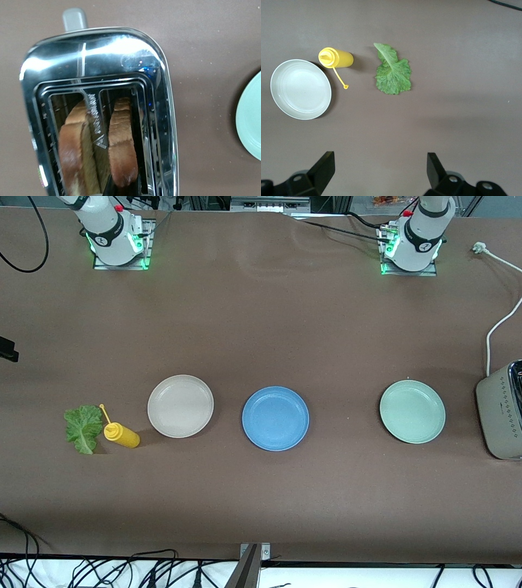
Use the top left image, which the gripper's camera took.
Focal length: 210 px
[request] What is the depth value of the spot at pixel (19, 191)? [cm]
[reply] The spot at pixel (19, 191) sits about 46.8 cm away.
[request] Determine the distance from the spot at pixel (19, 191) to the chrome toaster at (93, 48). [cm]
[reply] roughly 44.1 cm
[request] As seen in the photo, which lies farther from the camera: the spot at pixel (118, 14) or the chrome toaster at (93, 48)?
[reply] Looks like the spot at pixel (118, 14).
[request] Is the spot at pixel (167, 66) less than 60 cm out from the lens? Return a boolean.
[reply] True
